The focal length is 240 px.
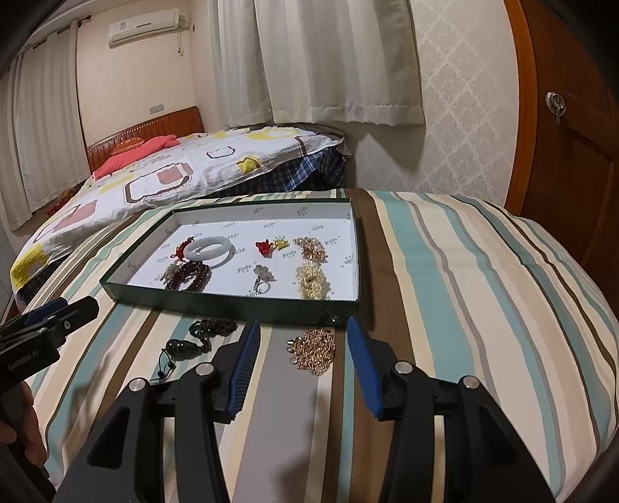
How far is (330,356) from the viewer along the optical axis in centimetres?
18.1

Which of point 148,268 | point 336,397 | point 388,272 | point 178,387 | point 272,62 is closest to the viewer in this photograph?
point 178,387

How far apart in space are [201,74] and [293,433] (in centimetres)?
294.5

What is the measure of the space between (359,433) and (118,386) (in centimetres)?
22.0

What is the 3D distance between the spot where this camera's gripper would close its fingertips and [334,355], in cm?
7.2

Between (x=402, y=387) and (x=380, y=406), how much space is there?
0.011 meters

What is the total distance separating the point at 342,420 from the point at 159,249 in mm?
369

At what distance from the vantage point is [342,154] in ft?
3.203

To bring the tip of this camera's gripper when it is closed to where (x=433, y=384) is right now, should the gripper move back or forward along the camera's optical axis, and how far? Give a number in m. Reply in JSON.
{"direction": "back", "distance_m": 0.065}

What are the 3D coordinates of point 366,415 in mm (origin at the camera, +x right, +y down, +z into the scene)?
(45, 106, 139)

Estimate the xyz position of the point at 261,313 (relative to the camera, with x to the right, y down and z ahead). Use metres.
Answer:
(-0.037, 0.043, 0.208)

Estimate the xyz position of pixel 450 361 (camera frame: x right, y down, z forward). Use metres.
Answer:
(0.124, 0.081, 0.158)

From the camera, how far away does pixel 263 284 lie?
0.261 m

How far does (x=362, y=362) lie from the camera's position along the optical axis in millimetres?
92

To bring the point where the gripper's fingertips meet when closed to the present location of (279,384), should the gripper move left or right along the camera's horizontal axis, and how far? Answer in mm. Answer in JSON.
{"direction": "left", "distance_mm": 19}

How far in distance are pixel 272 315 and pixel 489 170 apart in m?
0.799

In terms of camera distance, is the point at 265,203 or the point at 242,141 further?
the point at 242,141

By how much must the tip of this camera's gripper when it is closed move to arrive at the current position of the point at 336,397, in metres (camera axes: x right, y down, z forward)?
(0.024, 0.061, 0.025)

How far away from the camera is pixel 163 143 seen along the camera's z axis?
1.717 metres

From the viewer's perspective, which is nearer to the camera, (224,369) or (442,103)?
(224,369)

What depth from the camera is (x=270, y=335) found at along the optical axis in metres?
0.207

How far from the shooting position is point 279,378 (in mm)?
172

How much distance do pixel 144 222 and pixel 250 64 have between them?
1.186 meters

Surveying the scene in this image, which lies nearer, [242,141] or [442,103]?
[442,103]

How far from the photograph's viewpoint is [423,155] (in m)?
0.719

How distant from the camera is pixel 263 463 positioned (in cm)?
11.6

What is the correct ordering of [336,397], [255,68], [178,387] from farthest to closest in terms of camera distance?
[255,68] > [336,397] > [178,387]
